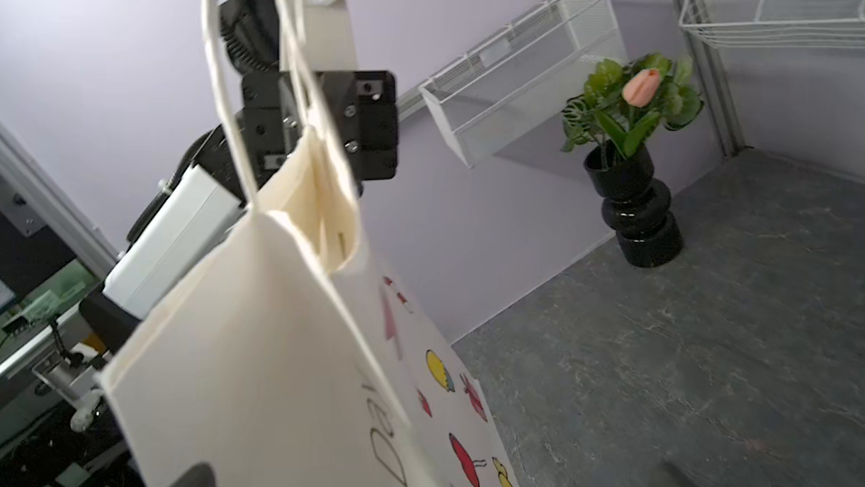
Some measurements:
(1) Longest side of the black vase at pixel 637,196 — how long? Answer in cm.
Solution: It comes to about 18.4 cm.
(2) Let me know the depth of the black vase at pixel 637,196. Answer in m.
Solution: Depth: 0.704 m.
